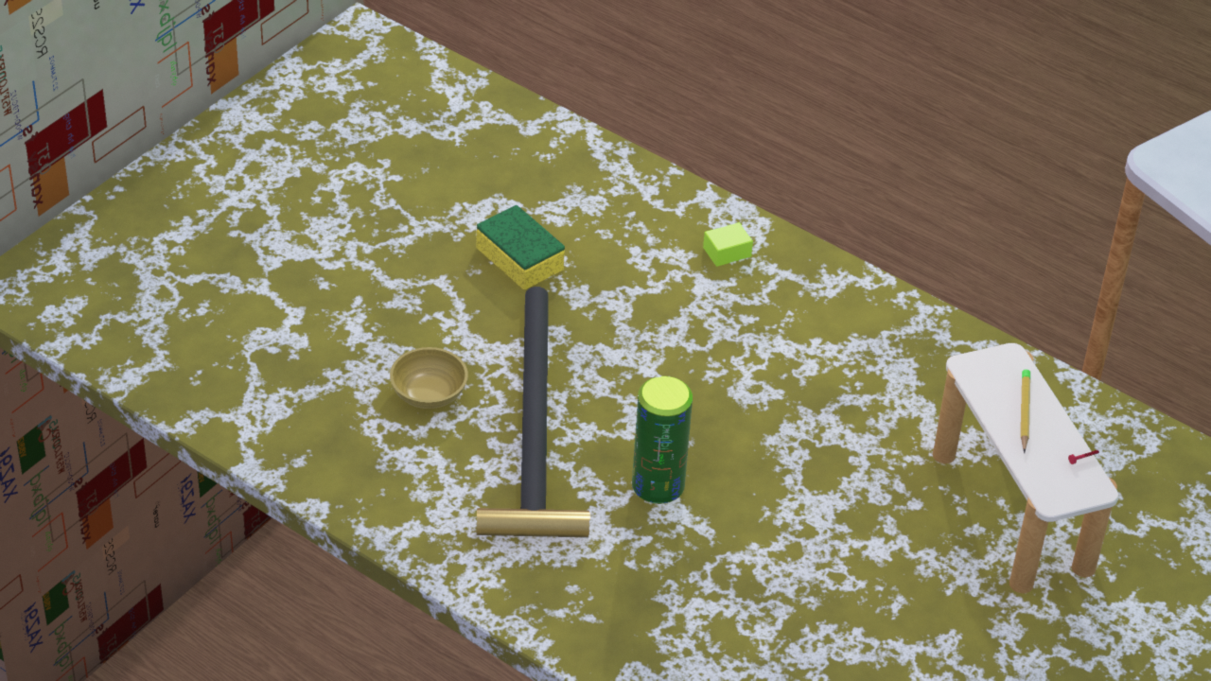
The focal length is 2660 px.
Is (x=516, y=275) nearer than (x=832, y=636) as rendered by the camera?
No

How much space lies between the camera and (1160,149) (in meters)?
3.538

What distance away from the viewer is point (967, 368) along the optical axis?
2.632 m

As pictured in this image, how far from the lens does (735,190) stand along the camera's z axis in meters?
4.147

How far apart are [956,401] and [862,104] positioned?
1.730 metres

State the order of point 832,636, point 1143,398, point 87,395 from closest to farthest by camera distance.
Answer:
point 832,636 < point 87,395 < point 1143,398

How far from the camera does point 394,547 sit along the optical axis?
2594 mm

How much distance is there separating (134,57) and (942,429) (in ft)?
3.179

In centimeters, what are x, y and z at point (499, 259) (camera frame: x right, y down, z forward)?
(-11.5, -8.7, 287.6)

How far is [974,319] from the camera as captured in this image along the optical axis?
286.0 cm

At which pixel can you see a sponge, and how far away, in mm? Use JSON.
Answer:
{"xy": [520, 247], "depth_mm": 2860}

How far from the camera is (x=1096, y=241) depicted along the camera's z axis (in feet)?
13.435

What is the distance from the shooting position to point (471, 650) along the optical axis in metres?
3.470

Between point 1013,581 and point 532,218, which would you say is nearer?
point 1013,581

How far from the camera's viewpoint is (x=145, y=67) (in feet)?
9.611

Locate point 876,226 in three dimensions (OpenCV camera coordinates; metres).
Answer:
(0.417, -0.176, 4.100)

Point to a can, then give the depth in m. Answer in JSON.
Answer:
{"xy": [661, 440], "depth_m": 2.580}

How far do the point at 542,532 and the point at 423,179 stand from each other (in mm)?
556

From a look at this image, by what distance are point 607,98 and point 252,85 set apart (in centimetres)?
127.5
